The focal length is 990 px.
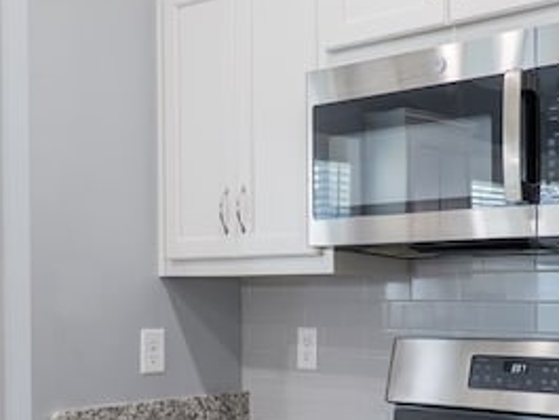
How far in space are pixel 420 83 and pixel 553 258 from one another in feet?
1.70

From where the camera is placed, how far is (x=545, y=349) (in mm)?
2131

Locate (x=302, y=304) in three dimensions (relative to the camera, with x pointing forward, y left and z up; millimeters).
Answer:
(2786, -66, -266)

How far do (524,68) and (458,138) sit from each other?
197mm

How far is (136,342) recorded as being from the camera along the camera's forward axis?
2703mm

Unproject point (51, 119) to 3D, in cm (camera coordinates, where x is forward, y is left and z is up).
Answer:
(260, 56, 22)

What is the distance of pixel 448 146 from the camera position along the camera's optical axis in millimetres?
1999

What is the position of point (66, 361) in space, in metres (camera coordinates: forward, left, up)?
(2.57, 0.53, -0.39)

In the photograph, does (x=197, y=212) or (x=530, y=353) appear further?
(x=197, y=212)

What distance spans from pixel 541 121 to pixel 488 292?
0.62 m

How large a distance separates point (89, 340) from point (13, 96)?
0.63 metres

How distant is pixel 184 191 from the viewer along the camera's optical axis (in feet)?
8.81

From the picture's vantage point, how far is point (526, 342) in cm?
217

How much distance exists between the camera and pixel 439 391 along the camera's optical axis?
2306mm

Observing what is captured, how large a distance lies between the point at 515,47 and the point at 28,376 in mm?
1423

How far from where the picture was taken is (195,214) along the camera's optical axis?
2.65 meters

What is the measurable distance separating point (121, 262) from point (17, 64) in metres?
0.55

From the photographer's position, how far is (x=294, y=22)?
94.8 inches

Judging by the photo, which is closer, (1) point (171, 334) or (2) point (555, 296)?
(2) point (555, 296)

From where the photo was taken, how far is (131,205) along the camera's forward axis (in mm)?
2719

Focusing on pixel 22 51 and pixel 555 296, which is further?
pixel 22 51
